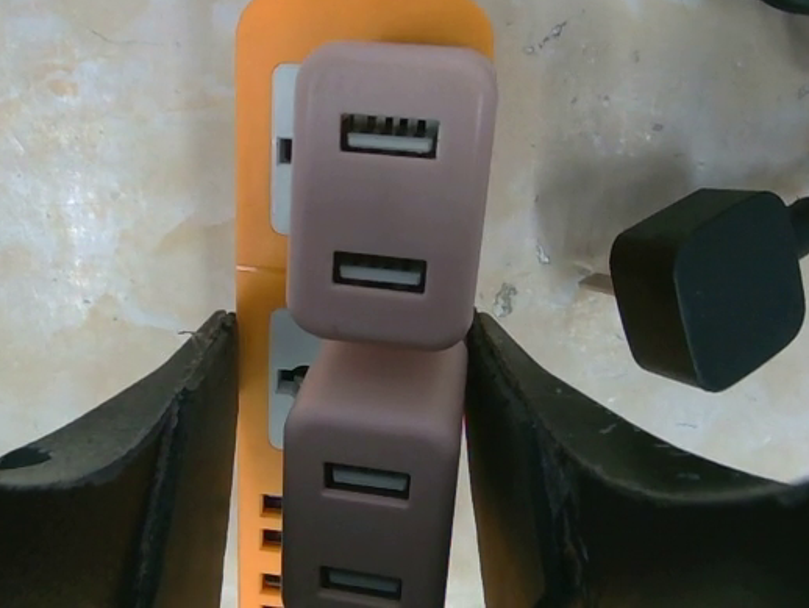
(1) If the image is given a quarter turn counterclockwise, would the orange socket strip end up above or below the plug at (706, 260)?
Solution: below
(2) If the plug slid sideways at a constant speed, which way, right or left, would get it out of the photo sooner?
Solution: right
(3) Suppose the photo is turned upside down. Does the orange socket strip end up nearer the top than the plug?
Solution: no
